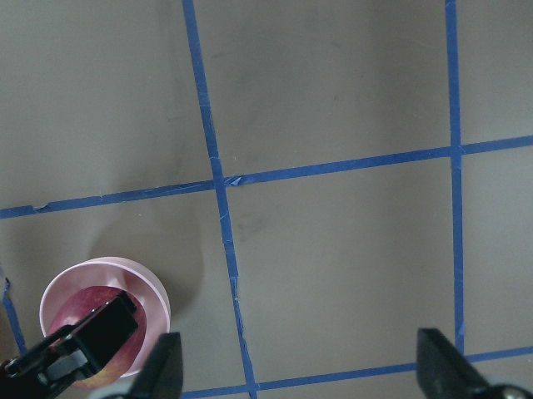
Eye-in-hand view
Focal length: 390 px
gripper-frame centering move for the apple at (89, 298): 17.3 centimetres to the left / 4.9 centimetres down.
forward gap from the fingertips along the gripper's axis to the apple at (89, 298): 17.9 centimetres.
